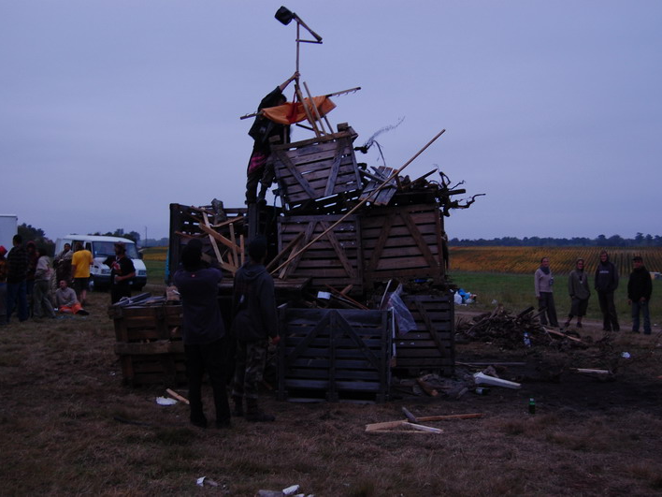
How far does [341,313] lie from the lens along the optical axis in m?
7.58

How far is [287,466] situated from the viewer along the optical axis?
508 cm

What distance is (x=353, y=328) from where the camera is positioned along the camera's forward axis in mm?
7542

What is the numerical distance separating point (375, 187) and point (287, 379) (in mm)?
3298

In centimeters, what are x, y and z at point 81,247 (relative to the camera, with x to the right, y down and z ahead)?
(-699, -3, 1667)

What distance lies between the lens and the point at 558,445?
5.83 meters

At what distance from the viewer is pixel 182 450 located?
210 inches

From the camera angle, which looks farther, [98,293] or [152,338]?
[98,293]

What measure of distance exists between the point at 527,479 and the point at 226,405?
308cm

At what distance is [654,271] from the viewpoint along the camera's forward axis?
53681 mm

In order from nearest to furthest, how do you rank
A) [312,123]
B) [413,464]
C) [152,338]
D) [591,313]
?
[413,464]
[152,338]
[312,123]
[591,313]

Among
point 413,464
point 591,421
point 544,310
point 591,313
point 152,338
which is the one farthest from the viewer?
point 591,313

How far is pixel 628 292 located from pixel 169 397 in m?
11.9

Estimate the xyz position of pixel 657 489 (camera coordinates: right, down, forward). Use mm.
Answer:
(2576, 1894, 4728)

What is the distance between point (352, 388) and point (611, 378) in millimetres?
4259

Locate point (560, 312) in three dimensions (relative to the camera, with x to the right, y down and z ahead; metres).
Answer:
(7.82, 2.16, 20.39)

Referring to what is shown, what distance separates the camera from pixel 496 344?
41.1ft

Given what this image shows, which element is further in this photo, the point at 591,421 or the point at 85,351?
the point at 85,351

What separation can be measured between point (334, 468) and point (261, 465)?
618mm

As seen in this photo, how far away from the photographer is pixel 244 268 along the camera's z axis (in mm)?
6815

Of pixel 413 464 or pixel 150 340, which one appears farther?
pixel 150 340

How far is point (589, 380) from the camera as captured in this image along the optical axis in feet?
29.8

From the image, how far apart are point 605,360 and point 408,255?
167 inches
